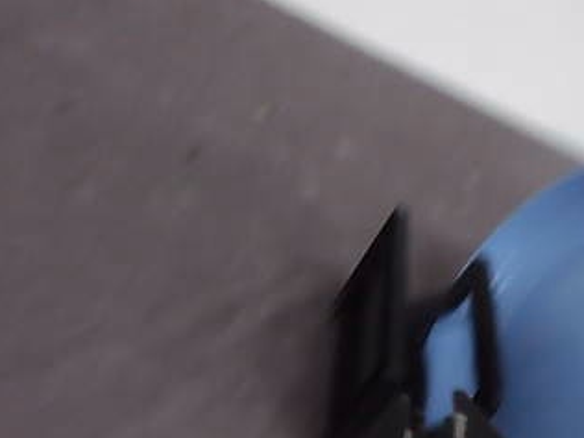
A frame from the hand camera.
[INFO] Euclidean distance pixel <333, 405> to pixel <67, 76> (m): 0.270
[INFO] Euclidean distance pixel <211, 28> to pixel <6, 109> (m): 0.216
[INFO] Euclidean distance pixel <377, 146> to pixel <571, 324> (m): 0.263
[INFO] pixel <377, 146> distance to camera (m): 0.640
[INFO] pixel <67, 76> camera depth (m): 0.545
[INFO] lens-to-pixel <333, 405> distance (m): 0.413
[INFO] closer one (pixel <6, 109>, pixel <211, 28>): pixel <6, 109>
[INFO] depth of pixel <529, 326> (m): 0.436
